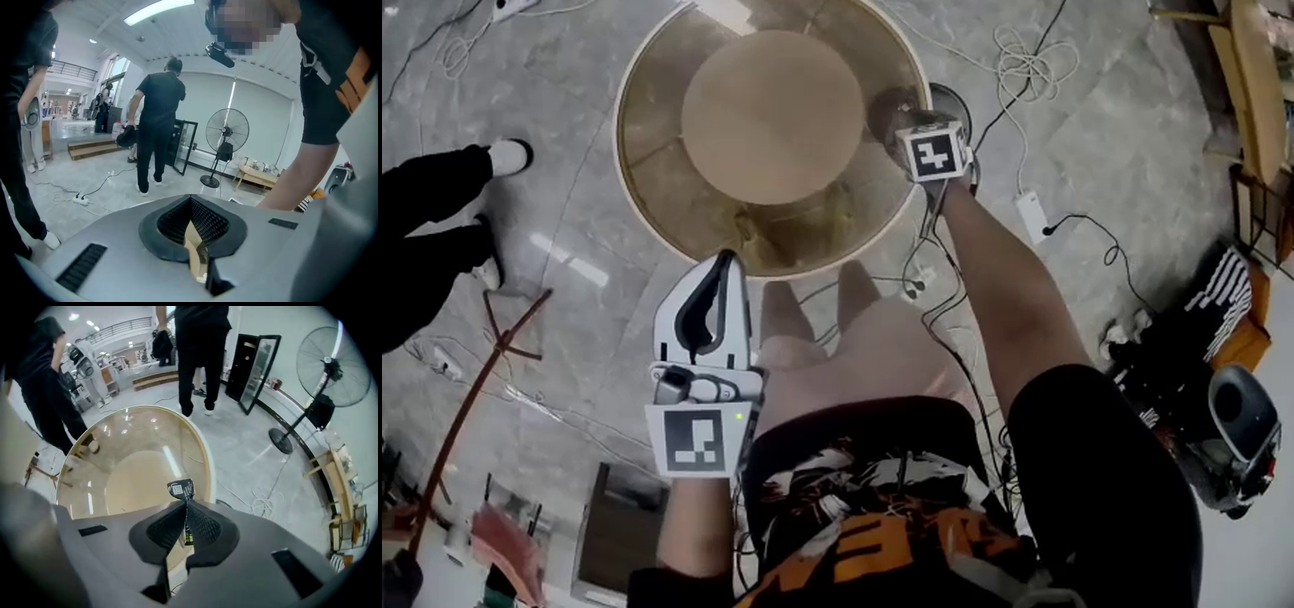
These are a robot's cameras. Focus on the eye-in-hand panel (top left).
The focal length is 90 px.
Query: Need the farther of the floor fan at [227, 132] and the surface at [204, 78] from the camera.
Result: the surface at [204, 78]
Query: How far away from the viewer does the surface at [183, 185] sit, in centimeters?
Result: About 145.4 cm.
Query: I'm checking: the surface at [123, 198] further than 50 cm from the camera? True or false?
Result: True
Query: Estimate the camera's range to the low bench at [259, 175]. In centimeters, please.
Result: It's 134.2 cm away.
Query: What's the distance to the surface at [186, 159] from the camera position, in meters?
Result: Roughly 1.648 m.
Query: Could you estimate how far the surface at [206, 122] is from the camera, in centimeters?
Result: Depth: 228.6 cm.
